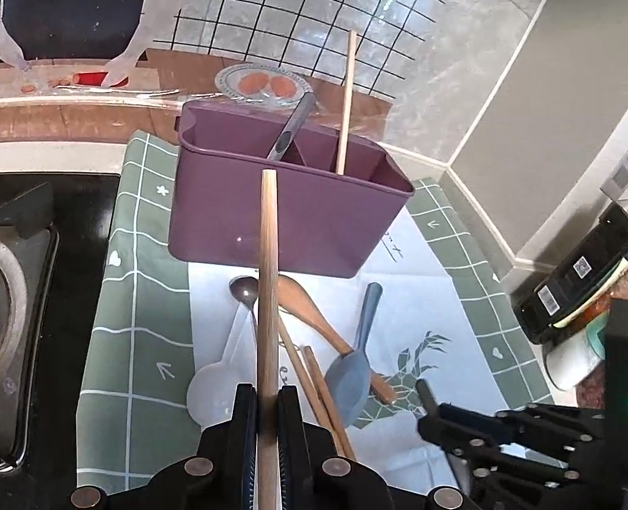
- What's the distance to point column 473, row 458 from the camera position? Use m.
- It's roughly 0.165 meters from the lens.
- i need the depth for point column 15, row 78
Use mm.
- Roughly 269 millimeters.
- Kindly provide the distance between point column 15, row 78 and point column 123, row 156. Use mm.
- Around 171 millimeters.
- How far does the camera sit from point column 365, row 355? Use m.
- It's about 0.275 meters away.
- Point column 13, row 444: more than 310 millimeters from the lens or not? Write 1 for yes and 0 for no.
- 0
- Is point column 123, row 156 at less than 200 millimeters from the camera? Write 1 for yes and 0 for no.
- 0
